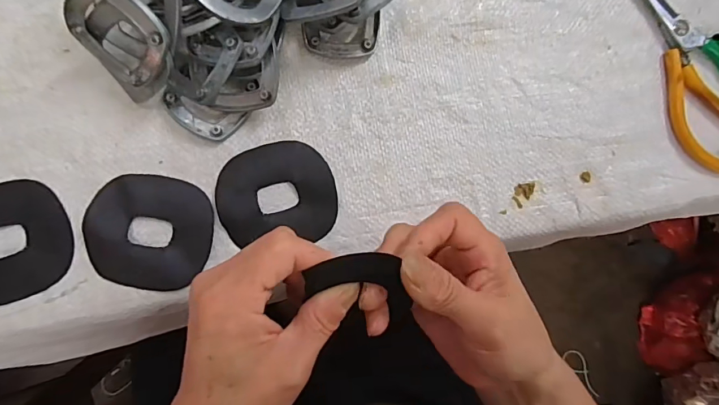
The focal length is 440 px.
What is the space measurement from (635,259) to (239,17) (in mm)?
1109

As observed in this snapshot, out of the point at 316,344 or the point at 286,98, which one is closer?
the point at 316,344

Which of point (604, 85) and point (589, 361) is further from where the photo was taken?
point (589, 361)

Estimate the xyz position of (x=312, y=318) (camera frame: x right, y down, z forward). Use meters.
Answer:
(-0.023, 0.056, 0.215)

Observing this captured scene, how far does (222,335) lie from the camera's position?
0.192 meters

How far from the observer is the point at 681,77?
0.343m

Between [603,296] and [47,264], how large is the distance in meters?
1.164

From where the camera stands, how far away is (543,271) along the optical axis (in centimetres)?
112.1

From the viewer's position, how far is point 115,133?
0.307 meters

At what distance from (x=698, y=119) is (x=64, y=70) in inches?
18.80

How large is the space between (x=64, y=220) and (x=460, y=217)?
25.9 centimetres

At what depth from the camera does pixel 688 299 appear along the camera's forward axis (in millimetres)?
1031

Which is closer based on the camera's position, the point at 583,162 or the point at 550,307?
the point at 583,162

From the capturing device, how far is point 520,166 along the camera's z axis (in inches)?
13.21

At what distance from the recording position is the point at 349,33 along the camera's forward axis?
329 mm

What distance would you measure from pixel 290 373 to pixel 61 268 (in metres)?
0.191

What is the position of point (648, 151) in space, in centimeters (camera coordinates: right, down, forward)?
(22.5, -3.9, 34.3)

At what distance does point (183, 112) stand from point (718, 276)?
123.9cm

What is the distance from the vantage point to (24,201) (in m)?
0.294

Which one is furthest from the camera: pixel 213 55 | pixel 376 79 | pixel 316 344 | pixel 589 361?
pixel 589 361

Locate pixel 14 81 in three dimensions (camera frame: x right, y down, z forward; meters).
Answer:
(-0.235, -0.082, 0.299)

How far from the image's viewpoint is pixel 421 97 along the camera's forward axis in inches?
13.06

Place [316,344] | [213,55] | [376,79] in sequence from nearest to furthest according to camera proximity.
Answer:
[316,344] < [213,55] < [376,79]
